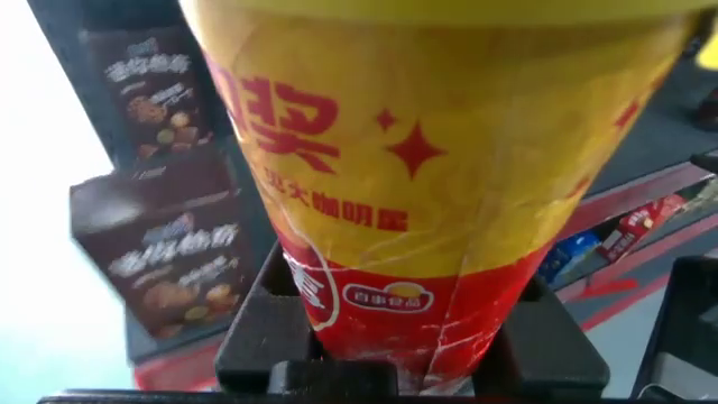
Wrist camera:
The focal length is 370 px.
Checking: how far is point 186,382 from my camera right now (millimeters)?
Around 300 mm.
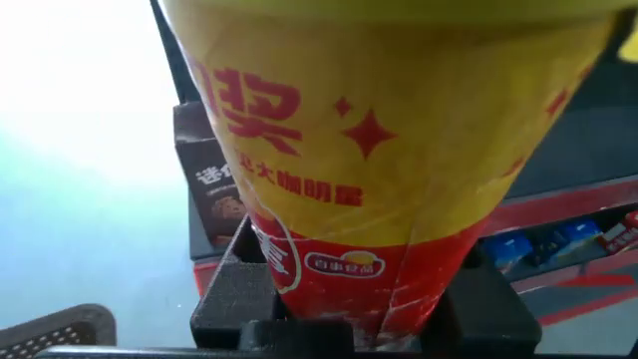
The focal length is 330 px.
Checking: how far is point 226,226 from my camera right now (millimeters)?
Around 303 mm.
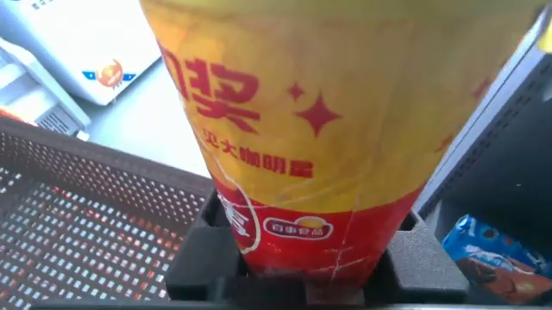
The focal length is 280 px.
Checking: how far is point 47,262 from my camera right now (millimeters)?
Around 301 mm.
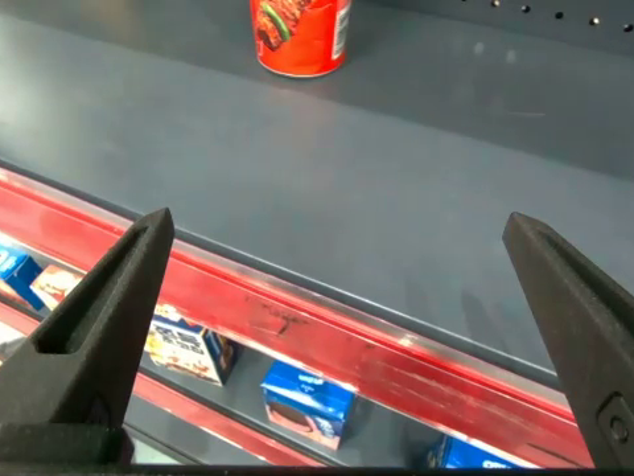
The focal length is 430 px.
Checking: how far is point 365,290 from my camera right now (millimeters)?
Around 194 mm.
